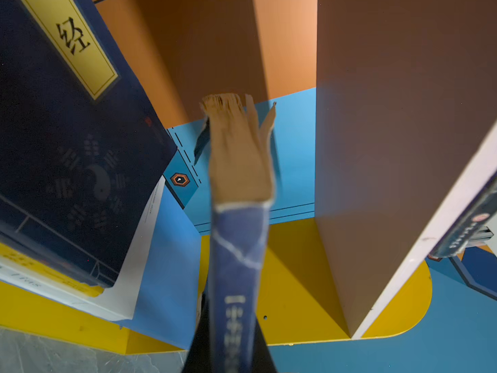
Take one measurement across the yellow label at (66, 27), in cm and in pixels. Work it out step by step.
Physical size ≈ 2.6 cm
Edge pixels: (50, 40), (82, 16)
Apparent size = √((82 − 50)² + (40 − 16)²) = 40 px
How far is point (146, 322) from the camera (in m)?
0.28
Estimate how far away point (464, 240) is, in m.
0.12
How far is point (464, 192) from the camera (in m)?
0.10
